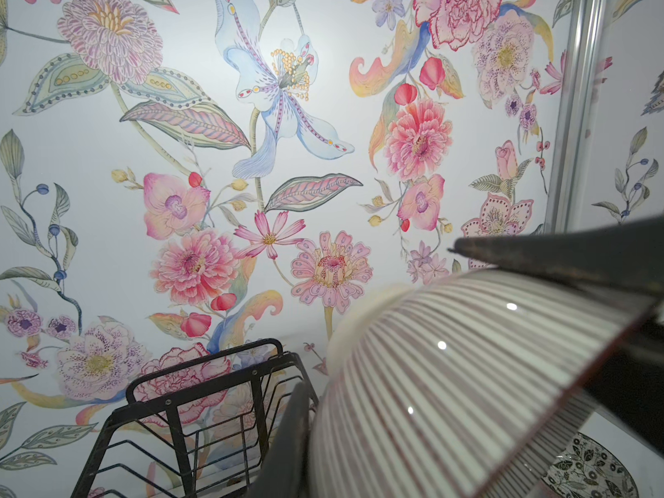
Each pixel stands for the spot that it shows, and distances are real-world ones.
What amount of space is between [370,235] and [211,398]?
0.377 m

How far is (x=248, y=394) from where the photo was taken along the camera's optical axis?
1.631ft

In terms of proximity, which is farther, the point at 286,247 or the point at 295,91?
the point at 286,247

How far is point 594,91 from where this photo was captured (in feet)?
1.677

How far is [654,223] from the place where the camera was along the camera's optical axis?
1.77 inches

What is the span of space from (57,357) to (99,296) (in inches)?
3.93

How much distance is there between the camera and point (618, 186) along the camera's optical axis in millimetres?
504

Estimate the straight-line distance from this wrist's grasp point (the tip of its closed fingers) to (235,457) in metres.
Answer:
0.544

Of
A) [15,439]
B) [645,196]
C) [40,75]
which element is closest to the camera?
[40,75]

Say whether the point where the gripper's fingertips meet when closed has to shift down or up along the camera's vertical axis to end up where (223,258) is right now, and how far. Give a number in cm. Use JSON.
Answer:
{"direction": "up", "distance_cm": 3.6}

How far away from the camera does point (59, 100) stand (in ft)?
1.044

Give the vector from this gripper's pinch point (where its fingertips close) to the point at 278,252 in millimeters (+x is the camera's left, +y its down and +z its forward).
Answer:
(85, -44, 358)

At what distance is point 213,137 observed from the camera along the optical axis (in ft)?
1.250

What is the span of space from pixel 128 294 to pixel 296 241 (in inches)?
9.88

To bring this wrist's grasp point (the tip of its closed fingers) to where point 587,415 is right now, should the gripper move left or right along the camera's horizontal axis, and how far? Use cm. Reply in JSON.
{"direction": "right", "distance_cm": 9.9}

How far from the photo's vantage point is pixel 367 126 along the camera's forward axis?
0.445m

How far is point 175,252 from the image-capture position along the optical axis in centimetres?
40.3

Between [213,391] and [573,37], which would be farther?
[573,37]

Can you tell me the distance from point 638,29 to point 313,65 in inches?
20.42

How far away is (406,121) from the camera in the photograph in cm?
46.3

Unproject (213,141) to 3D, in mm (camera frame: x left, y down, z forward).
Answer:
(165, -140, 382)

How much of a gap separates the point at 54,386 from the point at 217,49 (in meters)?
0.494

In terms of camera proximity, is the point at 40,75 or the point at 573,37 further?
the point at 573,37

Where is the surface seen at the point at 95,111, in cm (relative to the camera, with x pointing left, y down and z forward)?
(28.9, -15.8, 33.1)

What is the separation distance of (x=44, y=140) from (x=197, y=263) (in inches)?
8.67

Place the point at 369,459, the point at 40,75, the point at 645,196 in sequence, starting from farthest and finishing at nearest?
the point at 645,196 → the point at 40,75 → the point at 369,459

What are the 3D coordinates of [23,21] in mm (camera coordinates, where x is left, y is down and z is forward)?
(337, -232, 292)
